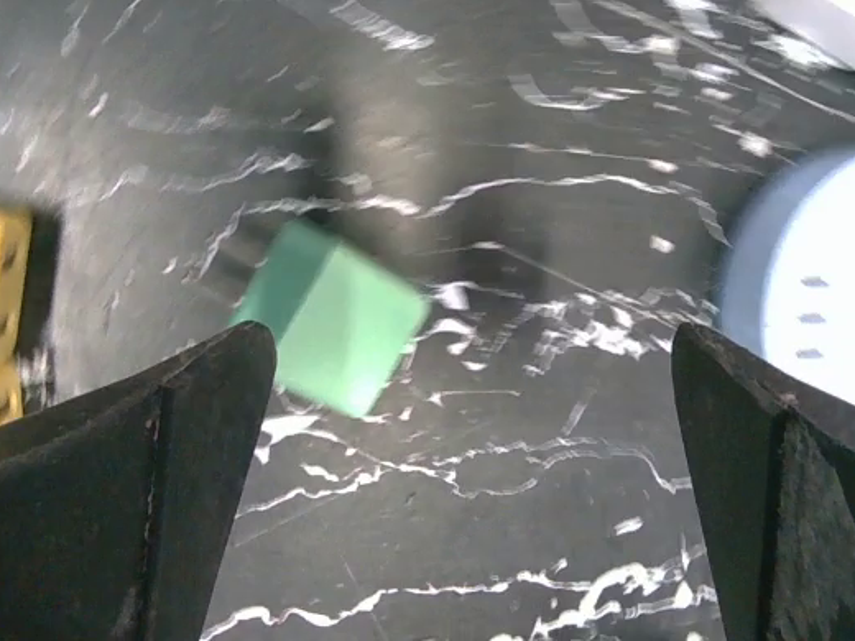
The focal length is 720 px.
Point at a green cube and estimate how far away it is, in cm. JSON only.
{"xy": [342, 313], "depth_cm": 19.5}
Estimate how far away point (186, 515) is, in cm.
10.9
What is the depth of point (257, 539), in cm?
22.3
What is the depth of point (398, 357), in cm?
22.7
